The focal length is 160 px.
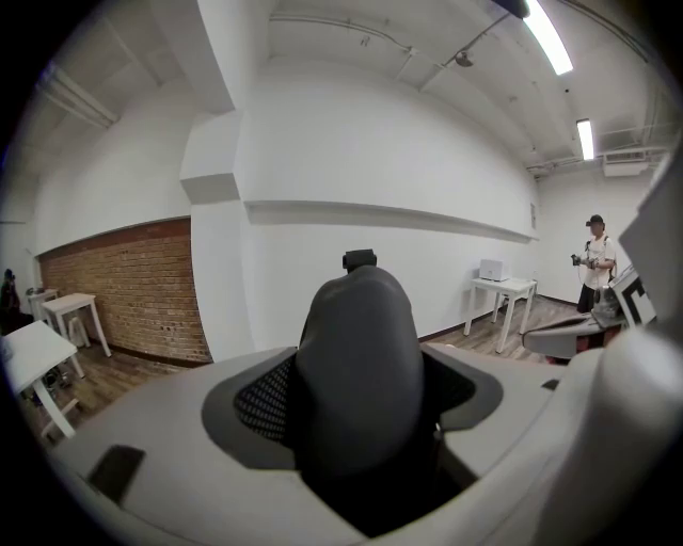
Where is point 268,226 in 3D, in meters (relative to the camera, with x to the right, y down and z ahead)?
(-0.549, -0.325, 1.057)

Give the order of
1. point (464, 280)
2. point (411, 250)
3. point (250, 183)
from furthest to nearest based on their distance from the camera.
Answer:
point (464, 280)
point (411, 250)
point (250, 183)

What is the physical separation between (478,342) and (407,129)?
8.004ft

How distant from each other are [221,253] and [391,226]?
4.261 feet

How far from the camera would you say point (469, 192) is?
4.630ft

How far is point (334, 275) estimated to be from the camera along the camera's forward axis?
1270mm

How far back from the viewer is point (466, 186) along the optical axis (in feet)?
4.549

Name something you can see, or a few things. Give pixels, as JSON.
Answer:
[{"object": "glasses case", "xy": [358, 362]}]

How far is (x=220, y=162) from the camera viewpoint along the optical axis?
0.647 metres

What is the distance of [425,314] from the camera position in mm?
1656

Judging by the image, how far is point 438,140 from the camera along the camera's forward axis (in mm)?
1185

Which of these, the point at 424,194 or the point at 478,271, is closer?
the point at 424,194

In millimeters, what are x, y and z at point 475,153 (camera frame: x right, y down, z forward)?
(1578, -1455, 1365)

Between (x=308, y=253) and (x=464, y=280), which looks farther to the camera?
(x=464, y=280)

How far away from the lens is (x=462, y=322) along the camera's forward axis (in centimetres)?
193.6

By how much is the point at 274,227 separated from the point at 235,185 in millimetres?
392

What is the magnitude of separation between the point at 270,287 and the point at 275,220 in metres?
0.495

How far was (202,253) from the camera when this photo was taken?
823 mm
